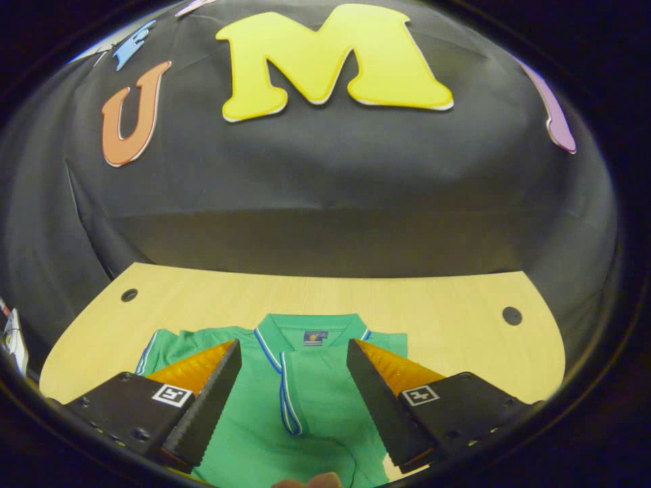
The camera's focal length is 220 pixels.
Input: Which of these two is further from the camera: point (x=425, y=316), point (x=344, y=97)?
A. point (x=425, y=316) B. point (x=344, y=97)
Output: A.
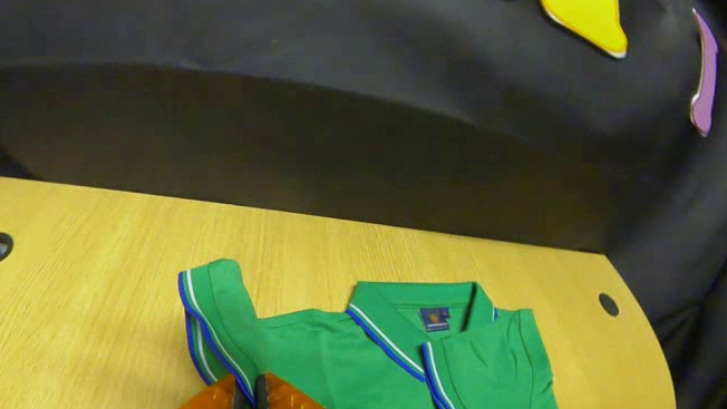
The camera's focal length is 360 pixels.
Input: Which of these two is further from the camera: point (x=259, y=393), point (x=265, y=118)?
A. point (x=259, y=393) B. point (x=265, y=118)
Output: B.
